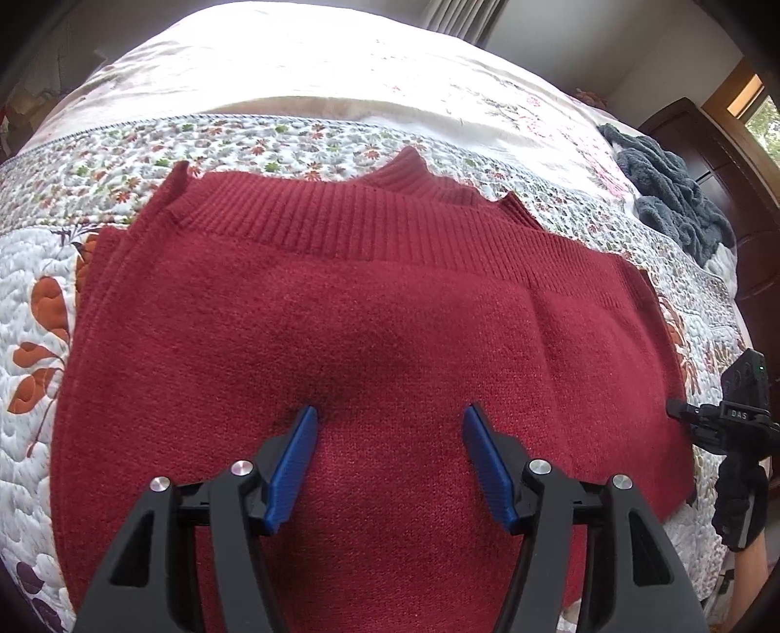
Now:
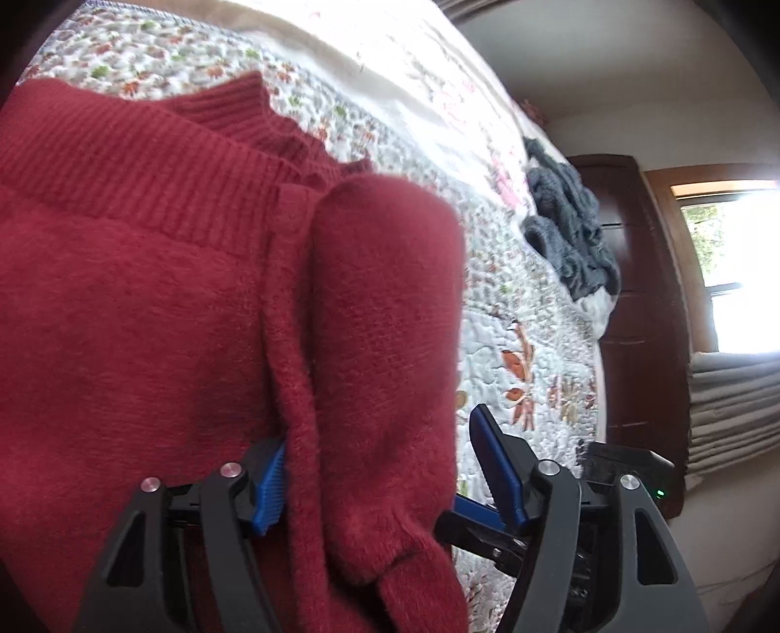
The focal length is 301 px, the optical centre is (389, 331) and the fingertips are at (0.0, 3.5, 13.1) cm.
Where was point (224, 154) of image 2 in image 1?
[432, 210]
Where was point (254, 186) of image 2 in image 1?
[465, 228]
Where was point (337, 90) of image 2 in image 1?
[457, 147]
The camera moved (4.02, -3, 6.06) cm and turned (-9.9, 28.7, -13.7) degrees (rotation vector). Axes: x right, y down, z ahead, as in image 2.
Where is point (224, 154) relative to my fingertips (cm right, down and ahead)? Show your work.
In image 1: (432, 210)
Lens distortion: too large to triangulate
Depth by eye ~ 11.2 cm
Right of the camera ~ -8.0 cm
Down from the camera ~ -8.7 cm
From the fingertips = (right, down, depth) - fingertips = (-8.0, -8.7, 11.2) - (0.0, 3.5, 13.1) = (-8.0, -12.2, -1.9) cm
Between the fingers? no
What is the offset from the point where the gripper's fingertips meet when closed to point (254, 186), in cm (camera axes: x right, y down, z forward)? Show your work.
In image 1: (465, 228)
Lens distortion: too large to triangulate
Depth by eye ~ 12.3 cm
Right of the camera ~ -6.6 cm
Down from the camera ~ -7.1 cm
From the fingertips = (right, down, depth) - fingertips = (-6.6, -7.1, 12.3) - (0.0, 3.5, 13.1) = (-6.6, -10.6, -0.8) cm
Between the fingers? no
